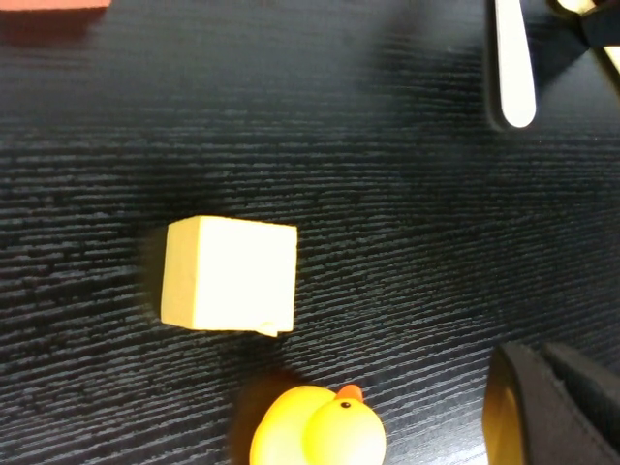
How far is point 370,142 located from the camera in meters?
0.269

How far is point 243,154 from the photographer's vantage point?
23.7 centimetres

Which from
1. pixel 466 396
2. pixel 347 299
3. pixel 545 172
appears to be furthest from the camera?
pixel 545 172

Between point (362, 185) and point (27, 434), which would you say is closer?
point (27, 434)

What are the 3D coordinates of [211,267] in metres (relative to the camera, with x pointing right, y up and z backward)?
(-0.031, -0.009, -0.188)

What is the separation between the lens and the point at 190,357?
0.713 ft

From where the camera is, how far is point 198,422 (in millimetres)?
216

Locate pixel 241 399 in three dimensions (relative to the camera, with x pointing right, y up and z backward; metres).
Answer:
(-0.025, -0.061, -0.225)

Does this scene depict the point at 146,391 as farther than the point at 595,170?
No

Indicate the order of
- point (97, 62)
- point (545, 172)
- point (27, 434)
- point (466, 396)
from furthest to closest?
1. point (545, 172)
2. point (466, 396)
3. point (97, 62)
4. point (27, 434)

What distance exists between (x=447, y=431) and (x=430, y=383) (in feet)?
0.079

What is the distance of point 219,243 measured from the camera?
19.0cm

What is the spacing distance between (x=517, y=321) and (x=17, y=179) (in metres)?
0.238

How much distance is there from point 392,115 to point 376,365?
0.116m

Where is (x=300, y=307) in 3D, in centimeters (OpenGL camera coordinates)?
(-0.2, -2.8, -24.2)

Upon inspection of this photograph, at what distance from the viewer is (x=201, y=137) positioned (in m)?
0.229

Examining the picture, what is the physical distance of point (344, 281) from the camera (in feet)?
0.834

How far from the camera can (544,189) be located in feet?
1.061

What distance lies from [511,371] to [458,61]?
0.237 meters

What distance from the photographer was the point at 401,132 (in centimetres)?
27.9

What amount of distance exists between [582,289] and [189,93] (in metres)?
0.239

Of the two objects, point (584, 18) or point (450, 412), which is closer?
point (450, 412)

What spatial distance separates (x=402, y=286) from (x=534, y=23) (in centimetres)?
18.0
